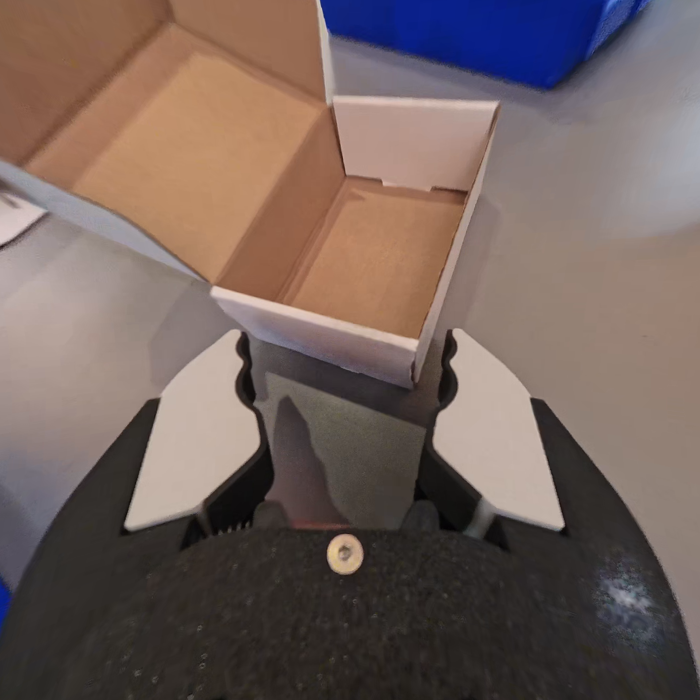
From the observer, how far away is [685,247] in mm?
169

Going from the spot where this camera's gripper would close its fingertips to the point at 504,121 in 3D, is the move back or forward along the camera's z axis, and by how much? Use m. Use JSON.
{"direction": "forward", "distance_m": 0.091}

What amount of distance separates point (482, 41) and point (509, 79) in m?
0.037

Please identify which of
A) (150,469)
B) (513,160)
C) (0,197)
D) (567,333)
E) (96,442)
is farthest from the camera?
(0,197)

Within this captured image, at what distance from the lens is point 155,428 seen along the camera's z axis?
76 mm

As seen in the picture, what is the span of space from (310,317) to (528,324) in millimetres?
125

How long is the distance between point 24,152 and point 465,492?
0.233 metres

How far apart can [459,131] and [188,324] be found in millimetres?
212

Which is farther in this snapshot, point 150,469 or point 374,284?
point 374,284

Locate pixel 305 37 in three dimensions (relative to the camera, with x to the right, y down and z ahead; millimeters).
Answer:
(-25, -172, 162)

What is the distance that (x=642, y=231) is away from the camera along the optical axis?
177mm

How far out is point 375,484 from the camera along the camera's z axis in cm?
14.7

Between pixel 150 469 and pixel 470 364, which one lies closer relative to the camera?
pixel 150 469

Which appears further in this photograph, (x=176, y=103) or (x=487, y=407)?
(x=176, y=103)

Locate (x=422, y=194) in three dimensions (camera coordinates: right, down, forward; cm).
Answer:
(5.4, -11.5, 21.7)

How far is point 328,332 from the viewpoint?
129mm

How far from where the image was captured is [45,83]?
14.0 centimetres

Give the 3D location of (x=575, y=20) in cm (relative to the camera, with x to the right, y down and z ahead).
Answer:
(15.1, -22.1, 19.7)

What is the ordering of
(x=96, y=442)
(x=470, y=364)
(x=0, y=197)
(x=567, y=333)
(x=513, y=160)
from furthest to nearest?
(x=0, y=197)
(x=513, y=160)
(x=96, y=442)
(x=567, y=333)
(x=470, y=364)

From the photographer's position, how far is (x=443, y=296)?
0.166 m

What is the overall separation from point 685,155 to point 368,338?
0.257 meters

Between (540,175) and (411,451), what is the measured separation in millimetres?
210

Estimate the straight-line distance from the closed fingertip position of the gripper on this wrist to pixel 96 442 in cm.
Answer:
17.3

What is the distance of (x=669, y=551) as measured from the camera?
0.119 metres

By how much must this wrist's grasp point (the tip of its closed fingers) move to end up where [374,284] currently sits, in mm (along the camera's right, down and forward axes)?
(18, -34, 51)

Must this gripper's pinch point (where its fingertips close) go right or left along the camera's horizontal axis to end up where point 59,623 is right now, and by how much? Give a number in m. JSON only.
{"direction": "left", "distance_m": 0.043}

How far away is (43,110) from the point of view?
0.142 meters
